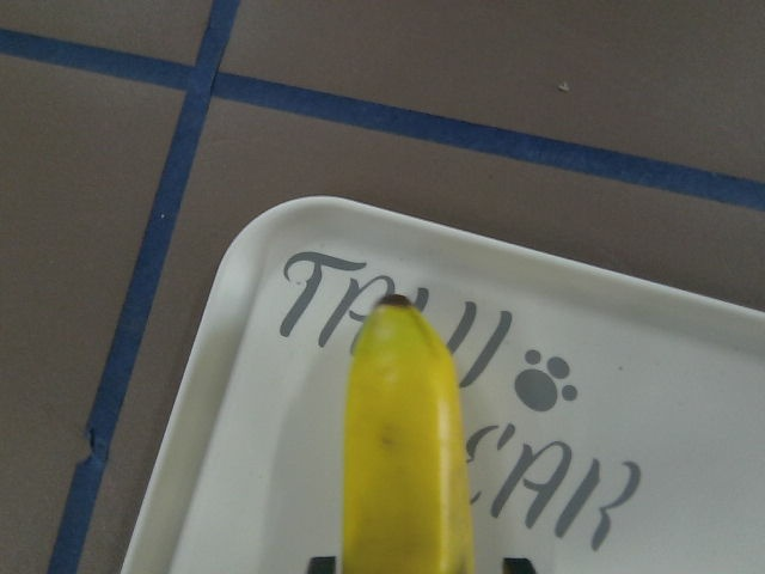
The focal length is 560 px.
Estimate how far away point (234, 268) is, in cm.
18.3
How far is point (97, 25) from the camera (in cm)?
20.8
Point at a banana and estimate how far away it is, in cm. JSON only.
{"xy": [408, 525], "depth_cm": 13.9}
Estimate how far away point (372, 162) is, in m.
0.19
